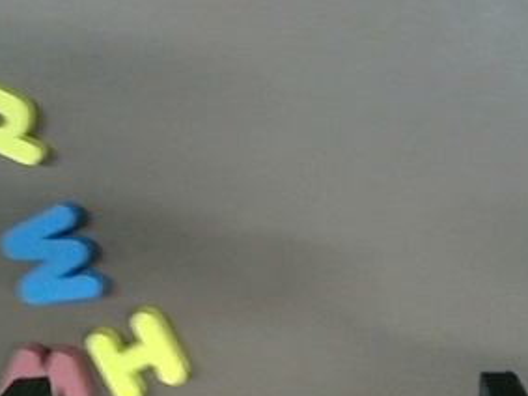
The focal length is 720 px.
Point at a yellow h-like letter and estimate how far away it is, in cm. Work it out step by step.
Pixel: (122, 361)
Opposite edges: (100, 376), (174, 339)
Span in pixels = √((174 - 100)² + (376 - 339)²) = 83 px
Real span ≈ 3.3 cm
Depth = focal length · real span / span in pixels = 720 · 3.3 / 83 = 28.6 cm
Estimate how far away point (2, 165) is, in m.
0.286
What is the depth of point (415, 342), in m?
0.292
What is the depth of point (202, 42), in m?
0.279
